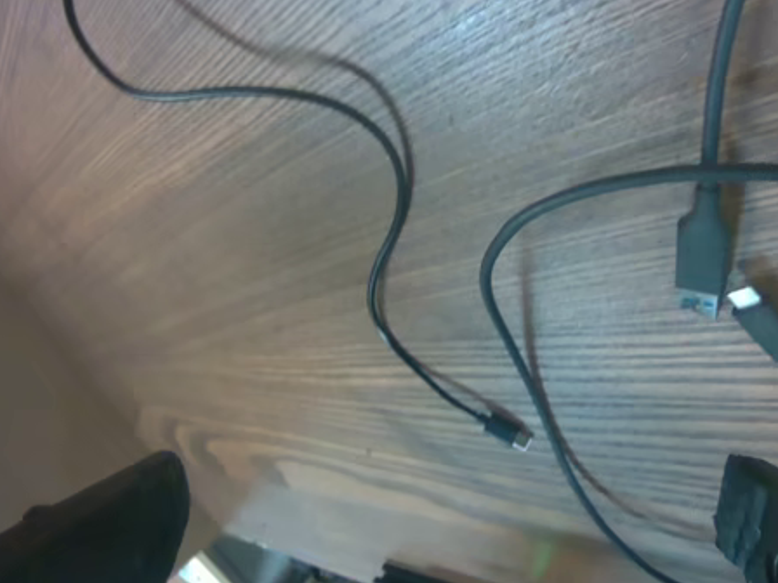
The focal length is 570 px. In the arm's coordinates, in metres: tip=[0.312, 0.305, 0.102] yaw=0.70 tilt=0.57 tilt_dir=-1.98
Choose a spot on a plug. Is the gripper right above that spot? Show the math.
Plug: at (704, 252)
Where the gripper would land: (649, 193)
Offset right in the picture ≈ 0.020 m
Offset up in the picture ≈ -0.012 m
Picture right, in the arm's axes = (cos(yaw), sin(yaw)) = (cos(0.70), sin(0.70)) = (0.765, 0.644)
Picture up, in the arm's axes = (-sin(yaw), cos(yaw)) = (-0.644, 0.765)
Move = offset right × picture right + offset up × picture up = 0.020 × (0.765, 0.644) + (-0.012) × (-0.644, 0.765) = (0.023, 0.004) m
Goal = tip + move = (0.312, 0.305) + (0.023, 0.004) = (0.335, 0.309) m
Length of the move = √(0.023² + 0.004²) = 0.023 m
Lined up (within 0.02 m)? 0.023 ≥ 0.02, so no
